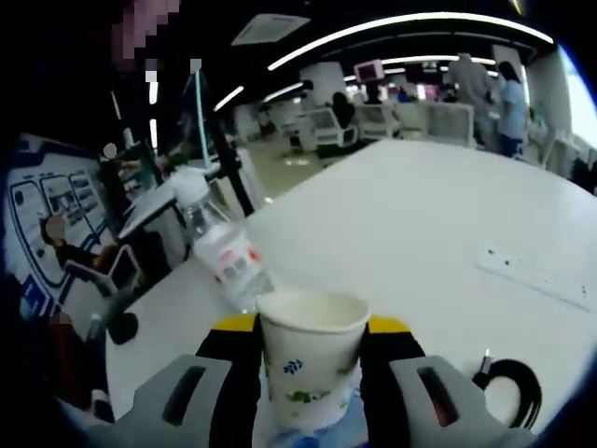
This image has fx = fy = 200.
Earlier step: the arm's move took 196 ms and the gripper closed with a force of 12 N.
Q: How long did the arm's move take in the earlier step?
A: 196 ms
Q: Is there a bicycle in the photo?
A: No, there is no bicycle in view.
Q: Would you say pixel (423, 226) sits under 48 centimetres away from the camera? Write 1 for yes and 0 for no.
A: 1
Q: Depth reading at the cup near (311, 359)? I need it in centimeters. Don't use digits.
A: Seven centimetres.
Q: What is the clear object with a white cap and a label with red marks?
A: A plastic bottle
Q: Compute the norm of the vector from pixel (299, 67) to the cup near (311, 359). I need it in centimeters. Don't use digits.
A: Five hundred eighty-four centimetres.
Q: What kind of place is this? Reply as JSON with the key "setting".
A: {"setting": "office"}
